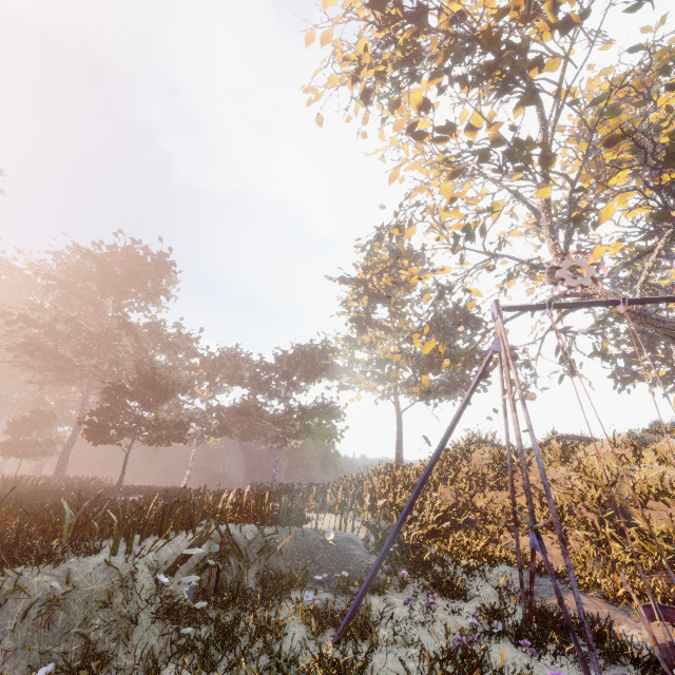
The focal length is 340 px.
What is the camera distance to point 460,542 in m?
12.7

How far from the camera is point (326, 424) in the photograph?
40.8 metres

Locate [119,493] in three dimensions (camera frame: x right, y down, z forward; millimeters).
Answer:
(-15145, 10818, 23469)

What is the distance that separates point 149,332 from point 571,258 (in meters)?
36.7

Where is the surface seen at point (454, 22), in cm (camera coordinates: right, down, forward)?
(534, -1444, 1548)

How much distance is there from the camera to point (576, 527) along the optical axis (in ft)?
41.0

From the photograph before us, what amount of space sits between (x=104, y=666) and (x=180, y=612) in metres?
1.81

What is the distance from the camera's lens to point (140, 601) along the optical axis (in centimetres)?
549

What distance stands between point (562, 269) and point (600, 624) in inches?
273

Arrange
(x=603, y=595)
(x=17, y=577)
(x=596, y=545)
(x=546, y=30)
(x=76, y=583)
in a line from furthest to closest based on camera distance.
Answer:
(x=546, y=30) > (x=596, y=545) > (x=603, y=595) > (x=76, y=583) > (x=17, y=577)

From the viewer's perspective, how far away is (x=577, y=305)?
7109 millimetres

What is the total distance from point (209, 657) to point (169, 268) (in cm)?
4188

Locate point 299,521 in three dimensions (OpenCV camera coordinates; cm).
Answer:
(-113, 539, 988)

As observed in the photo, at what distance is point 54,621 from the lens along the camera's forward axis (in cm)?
496

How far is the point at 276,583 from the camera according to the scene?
8.30 meters

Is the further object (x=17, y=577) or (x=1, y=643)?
(x=17, y=577)

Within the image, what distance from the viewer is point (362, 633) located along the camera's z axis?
609 cm

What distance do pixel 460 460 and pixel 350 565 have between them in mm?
13220

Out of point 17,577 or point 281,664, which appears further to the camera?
point 17,577

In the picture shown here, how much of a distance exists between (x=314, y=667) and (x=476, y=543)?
824cm

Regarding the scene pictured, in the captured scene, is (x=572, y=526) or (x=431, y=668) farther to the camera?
(x=572, y=526)

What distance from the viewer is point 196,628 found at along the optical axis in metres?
6.20

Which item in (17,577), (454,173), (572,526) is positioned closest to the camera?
(17,577)
